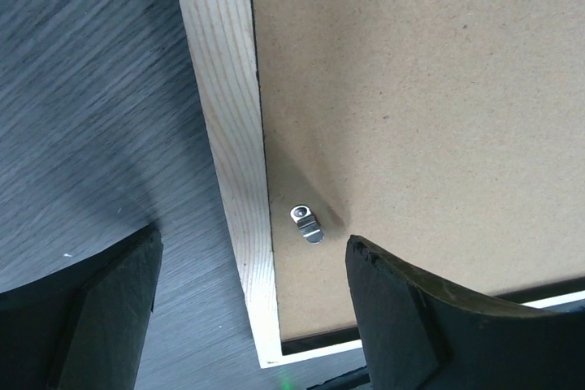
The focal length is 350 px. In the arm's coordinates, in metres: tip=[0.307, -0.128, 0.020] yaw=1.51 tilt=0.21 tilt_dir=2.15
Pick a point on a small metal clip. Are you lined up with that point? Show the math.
Small metal clip: at (303, 217)
Where the gripper would land: (254, 238)
Gap right in the image ~ 0.020 m
Gap up in the image ~ 0.012 m
Image right, in the arm's axes = (cos(yaw), sin(yaw)) = (cos(1.51), sin(1.51)) = (0.061, 0.998)
Image up, in the arm's axes = (-sin(yaw), cos(yaw)) = (-0.998, 0.061)
Move = gap right * image right + gap up * image up = 0.020 * (0.061, 0.998) + 0.012 * (-0.998, 0.061) = (-0.011, 0.021) m
New position = tip + move = (0.307, -0.128) + (-0.011, 0.021) = (0.296, -0.107) m
Length of the move = sqrt((-0.011)**2 + 0.021**2) = 0.024 m
Lined up (within 0.02 m)? 0.024 >= 0.02, so no
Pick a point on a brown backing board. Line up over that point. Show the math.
Brown backing board: at (435, 97)
Where the gripper would land: (254, 238)
Gap right in the image ~ 0.059 m
Gap up in the image ~ 0.062 m
Image right, in the arm's axes = (cos(yaw), sin(yaw)) = (cos(1.51), sin(1.51)) = (0.061, 0.998)
Image up, in the arm's axes = (-sin(yaw), cos(yaw)) = (-0.998, 0.061)
Move = gap right * image right + gap up * image up = 0.059 * (0.061, 0.998) + 0.062 * (-0.998, 0.061) = (-0.058, 0.063) m
New position = tip + move = (0.307, -0.128) + (-0.058, 0.063) = (0.249, -0.065) m
Length of the move = sqrt((-0.058)**2 + 0.063**2) = 0.086 m
Lined up to begin with (within 0.02 m)? 0.086 >= 0.02, so no
